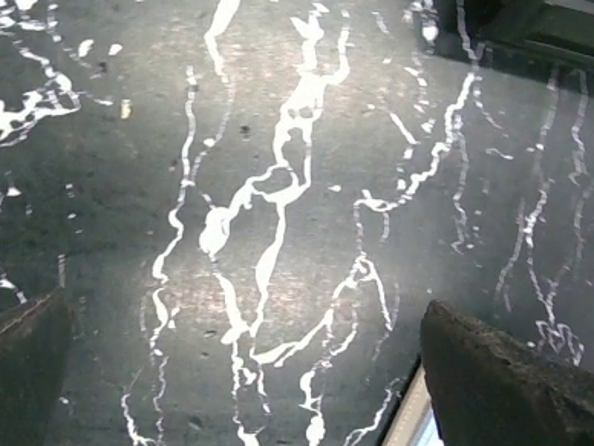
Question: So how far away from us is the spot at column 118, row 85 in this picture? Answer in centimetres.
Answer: 24.1 centimeters or so.

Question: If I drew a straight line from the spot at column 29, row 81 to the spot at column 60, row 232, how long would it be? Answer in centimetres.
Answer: I get 6.1 centimeters.

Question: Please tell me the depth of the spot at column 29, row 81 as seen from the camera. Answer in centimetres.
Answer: 23.1 centimeters or so.

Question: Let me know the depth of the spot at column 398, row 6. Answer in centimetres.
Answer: Somewhere near 27.0 centimeters.

